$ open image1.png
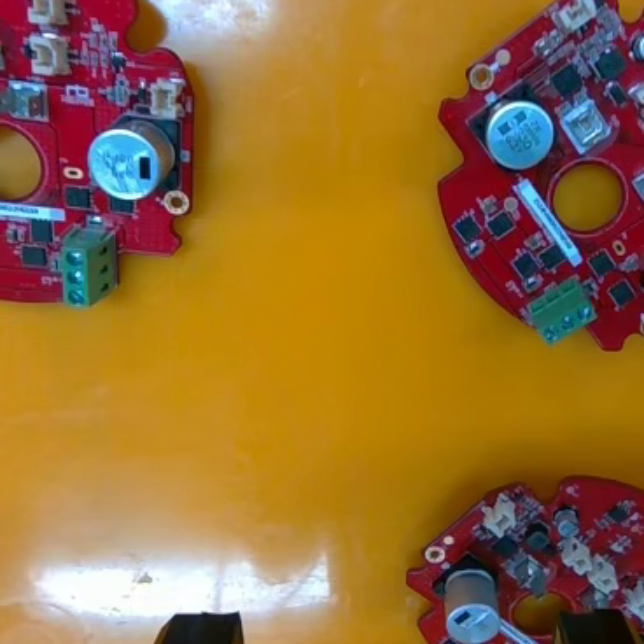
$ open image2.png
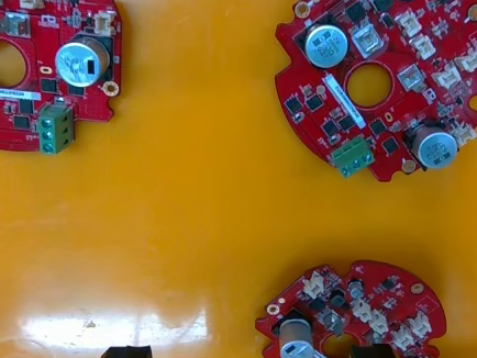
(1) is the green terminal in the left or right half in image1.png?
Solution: left
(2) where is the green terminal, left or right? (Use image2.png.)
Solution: left
